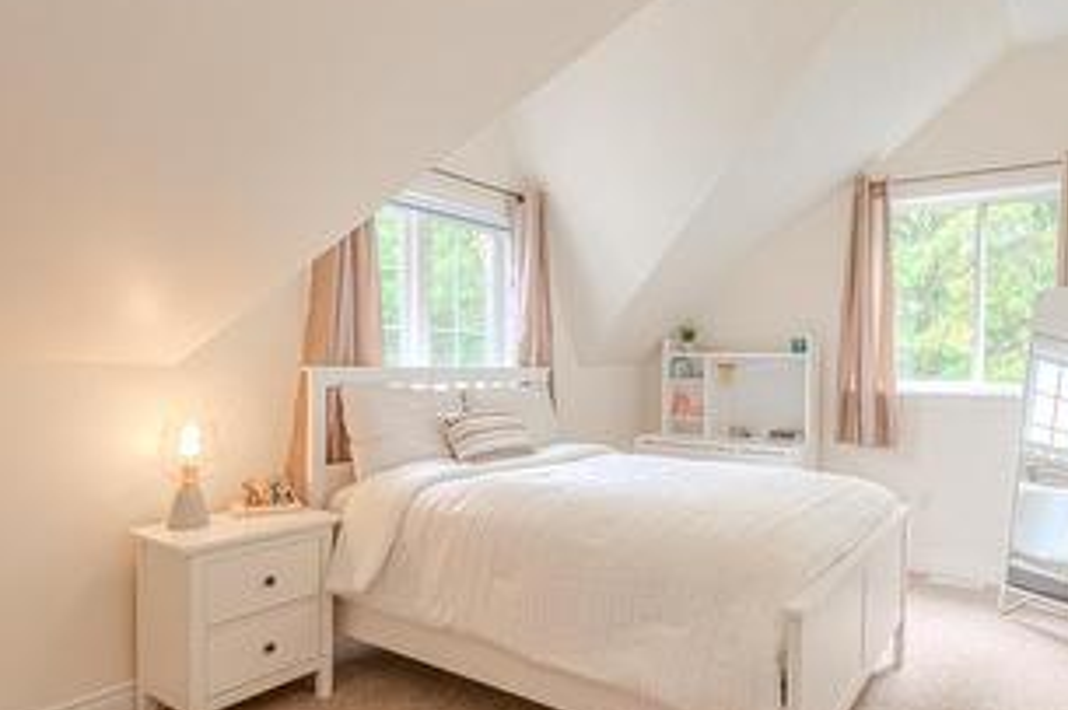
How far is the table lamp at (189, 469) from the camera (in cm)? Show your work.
Endpoints: (198, 423), (185, 531)
Real size ~ 35.7 cm
Size in the image = sqrt((198 - 185)**2 + (531 - 423)**2) = 109 px
Focal length ~ 700 px
Depth = focal length * real size / size in the image = 700 * 35.7 / 109 = 229.3 cm
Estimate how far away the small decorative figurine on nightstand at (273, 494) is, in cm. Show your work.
Endpoints: (233, 508), (304, 504)
Real size ~ 26.4 cm
Size in the image = sqrt((304 - 233)**2 + (508 - 504)**2) = 71 px
Depth = focal length * real size / size in the image = 700 * 26.4 / 71 = 260.3 cm
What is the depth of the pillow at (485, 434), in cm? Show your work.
Endpoints: (445, 440), (530, 430)
Real size ~ 37.4 cm
Size in the image = sqrt((530 - 445)**2 + (440 - 430)**2) = 86 px
Depth = focal length * real size / size in the image = 700 * 37.4 / 86 = 304.4 cm
